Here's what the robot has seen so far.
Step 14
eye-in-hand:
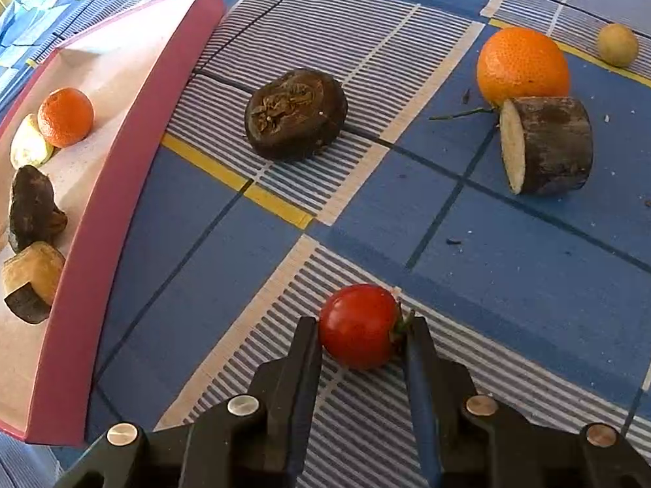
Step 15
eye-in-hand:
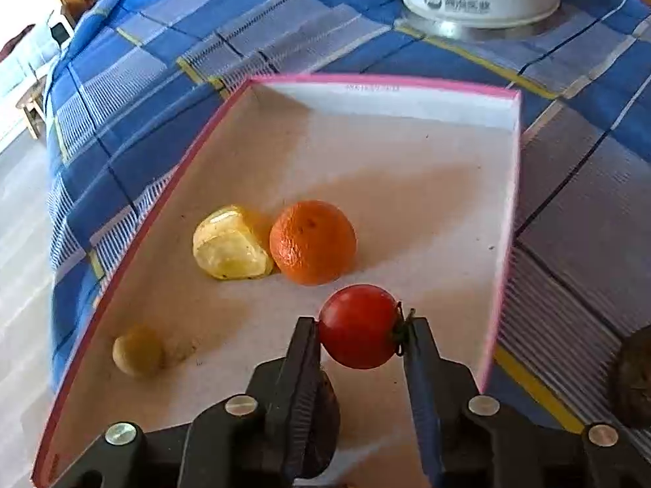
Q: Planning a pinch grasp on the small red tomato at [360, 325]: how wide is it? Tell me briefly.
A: Looks like 2.3 cm.
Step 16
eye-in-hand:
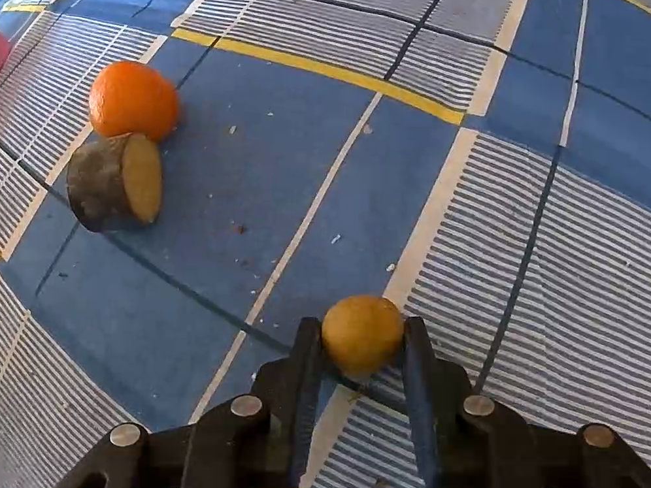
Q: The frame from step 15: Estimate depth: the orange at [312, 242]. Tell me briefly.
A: Somewhere near 17.3 cm.
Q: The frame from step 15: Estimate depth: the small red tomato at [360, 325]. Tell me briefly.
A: The small red tomato at [360, 325] sits about 11.0 cm away.
